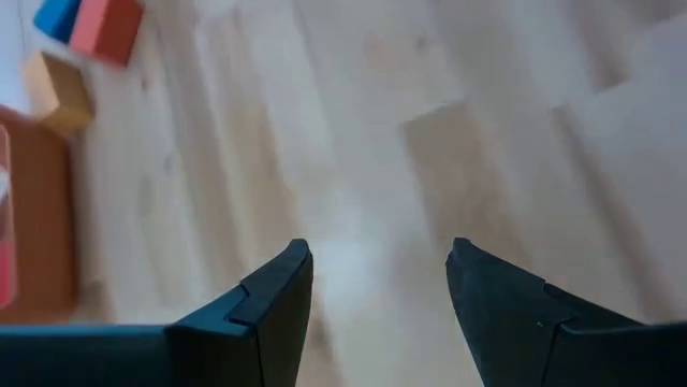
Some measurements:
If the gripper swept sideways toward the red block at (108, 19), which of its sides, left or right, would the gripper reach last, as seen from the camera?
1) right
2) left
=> 2
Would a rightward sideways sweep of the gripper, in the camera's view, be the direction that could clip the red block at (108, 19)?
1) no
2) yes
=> 1
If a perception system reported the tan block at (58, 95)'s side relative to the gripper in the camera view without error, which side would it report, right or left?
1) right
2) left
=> 2
